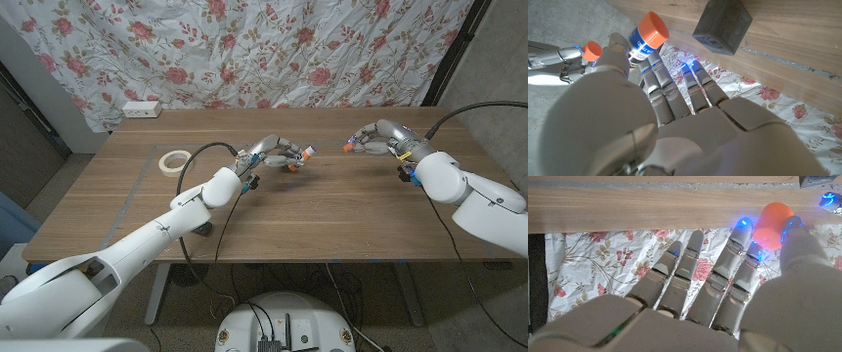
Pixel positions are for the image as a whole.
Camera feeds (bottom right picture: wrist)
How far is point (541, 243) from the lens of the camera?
60.8cm

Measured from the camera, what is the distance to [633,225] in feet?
1.83

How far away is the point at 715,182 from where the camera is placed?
0.36 metres

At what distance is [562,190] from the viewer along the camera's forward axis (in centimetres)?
37.6

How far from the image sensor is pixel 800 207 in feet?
1.62

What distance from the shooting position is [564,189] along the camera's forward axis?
14.72 inches

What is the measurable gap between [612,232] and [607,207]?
0.18 metres

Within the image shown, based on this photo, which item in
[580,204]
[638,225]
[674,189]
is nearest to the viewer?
[674,189]

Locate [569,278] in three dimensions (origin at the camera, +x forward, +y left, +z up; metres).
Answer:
(0.595, 0.364, -0.049)

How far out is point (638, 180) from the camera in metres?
0.35

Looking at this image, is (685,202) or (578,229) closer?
(685,202)

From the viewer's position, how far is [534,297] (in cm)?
59.2

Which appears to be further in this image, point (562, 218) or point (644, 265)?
point (644, 265)

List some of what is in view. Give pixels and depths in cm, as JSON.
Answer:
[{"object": "cap", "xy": [774, 223], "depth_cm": 11.6}]

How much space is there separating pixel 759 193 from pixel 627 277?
18.42 inches

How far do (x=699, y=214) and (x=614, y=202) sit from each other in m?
0.22

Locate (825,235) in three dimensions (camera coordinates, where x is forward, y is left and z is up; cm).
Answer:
(65.0, -59.2, 11.2)

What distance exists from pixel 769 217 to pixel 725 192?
0.31 metres
